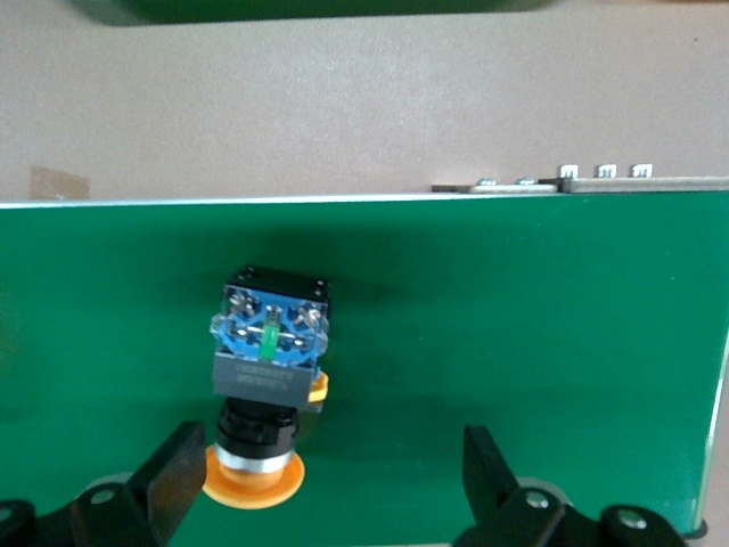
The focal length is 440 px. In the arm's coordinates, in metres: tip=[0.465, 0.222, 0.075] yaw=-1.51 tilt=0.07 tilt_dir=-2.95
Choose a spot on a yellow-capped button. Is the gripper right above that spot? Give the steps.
Yellow-capped button: at (265, 393)
Where the gripper would land: (339, 418)
Offset right in the picture: about -0.024 m
Offset up in the picture: about 0.021 m
Picture right, in the arm's axes = (cos(yaw), sin(yaw)) = (cos(-1.51), sin(-1.51)) = (0.061, -0.998)
Picture up, in the arm's axes = (-sin(yaw), cos(yaw)) = (0.998, 0.061)
Move = offset right * picture right + offset up * picture up = -0.024 * (0.061, -0.998) + 0.021 * (0.998, 0.061) = (0.019, 0.025) m
Target = tip + move = (0.465, 0.222) + (0.019, 0.025) = (0.484, 0.247) m
Length of the move = sqrt(0.019^2 + 0.025^2) = 0.031 m
Lined up (within 0.02 m)? 0.031 >= 0.02, so no
